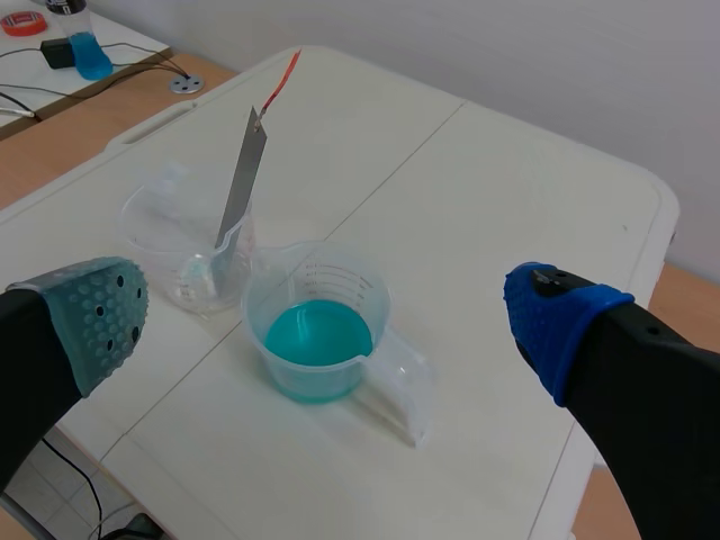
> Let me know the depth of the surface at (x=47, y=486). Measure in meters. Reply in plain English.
The depth of the surface at (x=47, y=486) is 0.955 meters.
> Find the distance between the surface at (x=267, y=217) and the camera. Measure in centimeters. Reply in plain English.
The range from the camera to the surface at (x=267, y=217) is 44.6 centimeters.
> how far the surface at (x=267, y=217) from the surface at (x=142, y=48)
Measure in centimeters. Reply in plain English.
Taking depth into account, the surface at (x=267, y=217) and the surface at (x=142, y=48) are 84.0 centimeters apart.
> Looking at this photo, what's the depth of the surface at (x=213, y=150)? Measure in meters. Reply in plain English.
The depth of the surface at (x=213, y=150) is 0.499 meters.
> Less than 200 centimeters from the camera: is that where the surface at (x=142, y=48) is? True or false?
true
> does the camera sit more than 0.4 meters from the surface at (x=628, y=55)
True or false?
true
